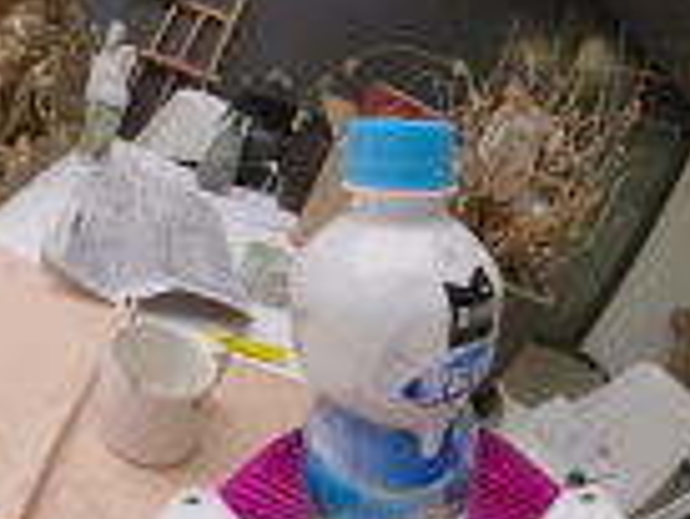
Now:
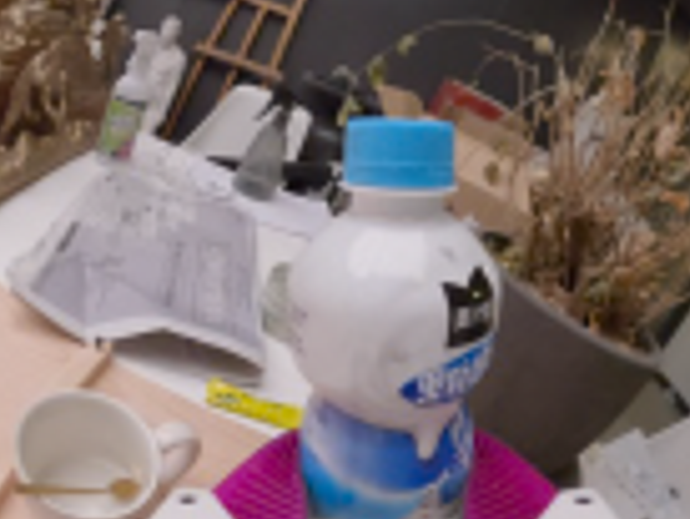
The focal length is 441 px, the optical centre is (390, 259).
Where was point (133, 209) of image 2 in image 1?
[122, 201]
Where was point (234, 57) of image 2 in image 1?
[174, 62]
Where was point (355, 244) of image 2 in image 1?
moved
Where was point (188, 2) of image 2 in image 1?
[133, 7]
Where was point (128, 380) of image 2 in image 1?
[151, 329]
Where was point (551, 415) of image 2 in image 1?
hidden
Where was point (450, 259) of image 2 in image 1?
moved
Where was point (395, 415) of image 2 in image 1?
moved
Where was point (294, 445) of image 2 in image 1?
on the gripper
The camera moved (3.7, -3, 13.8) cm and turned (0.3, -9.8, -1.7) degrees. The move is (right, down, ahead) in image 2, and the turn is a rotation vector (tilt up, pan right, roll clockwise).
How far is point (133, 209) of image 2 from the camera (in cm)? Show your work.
Match in image 1: (122, 201)
Lens distortion: too large to triangulate
Estimated depth ≈ 51.6 cm
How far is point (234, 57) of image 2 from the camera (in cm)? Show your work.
Match in image 1: (174, 62)
Lens distortion: too large to triangulate
Estimated depth ≈ 200.2 cm
